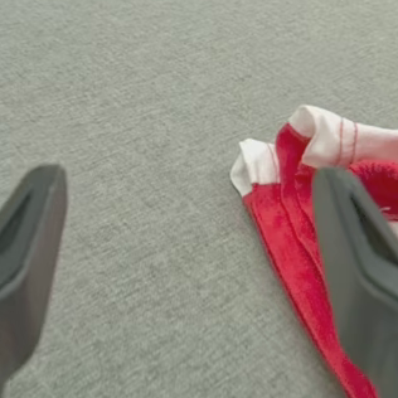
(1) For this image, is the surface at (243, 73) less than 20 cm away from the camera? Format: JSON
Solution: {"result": false}
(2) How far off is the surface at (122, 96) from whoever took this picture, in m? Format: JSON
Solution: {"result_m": 0.258}
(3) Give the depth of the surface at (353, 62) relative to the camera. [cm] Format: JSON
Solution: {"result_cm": 31.7}
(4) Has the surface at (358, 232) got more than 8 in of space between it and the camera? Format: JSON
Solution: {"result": false}
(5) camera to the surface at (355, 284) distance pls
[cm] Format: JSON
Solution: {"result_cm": 8.6}
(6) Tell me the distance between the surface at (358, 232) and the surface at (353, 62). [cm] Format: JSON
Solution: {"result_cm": 24.5}
